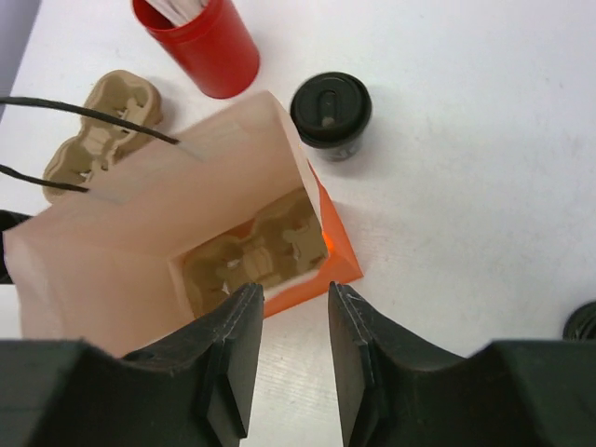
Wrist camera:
Q1. Which has the larger depth value, point (182,202) or point (284,233)? Reply in plain English.
A1. The more distant is point (284,233).

Q2. Can you tell how far point (50,301) is from the camera? Give it in mm. Reply in plain English.
A2. Estimated at 255 millimetres.

Q3. Give an estimate of the distance between point (302,413) and point (50,301). Give it in mm. Reply in plain English.
A3. Estimated: 314 millimetres.

Q4. If I'm looking through this camera, how far away is point (427,136)? Give it in mm. Reply in plain English.
A4. Point (427,136) sits about 466 millimetres away.

Q5. Find the difference in distance from the camera, point (577,140) versus point (36,304). Give it in mm. Reply in plain English.
A5. It's 181 millimetres deeper.

Q6. How much distance separates the camera from point (302,413)? Give it in mm. Reply in plain English.
A6. Maybe 442 millimetres.

Q7. How far from point (427,136) is point (577,140)? Give it in mm. Reply in plain English.
A7. approx 169 millimetres

Q8. How far is point (36,304) away from point (182,202)? Give it in mm. Reply in plain English.
A8. They're about 133 millimetres apart.

